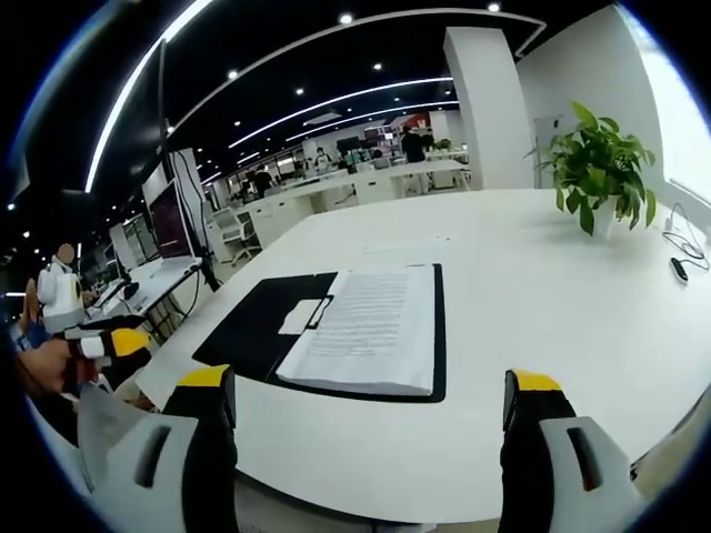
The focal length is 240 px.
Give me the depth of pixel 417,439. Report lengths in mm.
Its depth is about 193 mm.
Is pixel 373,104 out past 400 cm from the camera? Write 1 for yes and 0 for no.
1
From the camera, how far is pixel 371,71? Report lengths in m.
Its depth is about 3.368 m.
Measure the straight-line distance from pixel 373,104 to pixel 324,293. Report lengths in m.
roughly 6.368 m
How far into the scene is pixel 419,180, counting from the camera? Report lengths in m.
Maybe 4.366 m.
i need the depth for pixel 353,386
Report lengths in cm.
Around 26.4 cm.
